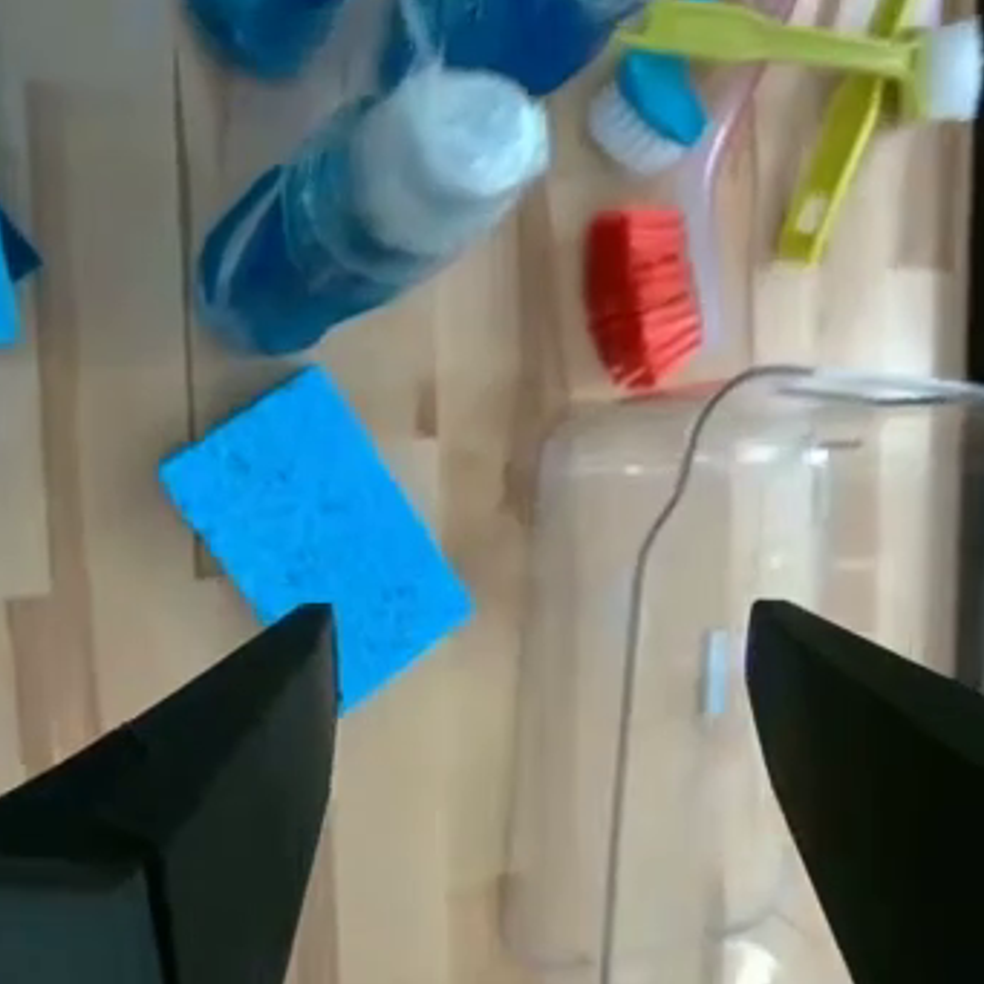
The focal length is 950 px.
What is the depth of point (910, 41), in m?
0.387
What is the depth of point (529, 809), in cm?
37.0
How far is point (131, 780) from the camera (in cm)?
6.6
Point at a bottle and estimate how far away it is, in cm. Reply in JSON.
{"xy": [408, 177], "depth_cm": 17.0}
